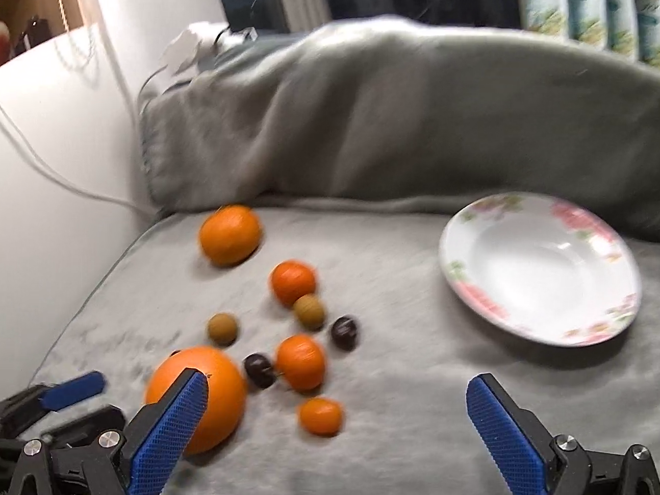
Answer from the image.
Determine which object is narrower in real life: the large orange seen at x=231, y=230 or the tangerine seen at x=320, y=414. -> the tangerine
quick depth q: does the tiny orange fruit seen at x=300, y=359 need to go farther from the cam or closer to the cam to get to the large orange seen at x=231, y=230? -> farther
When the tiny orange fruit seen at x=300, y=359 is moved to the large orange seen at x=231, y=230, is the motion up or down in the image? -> up
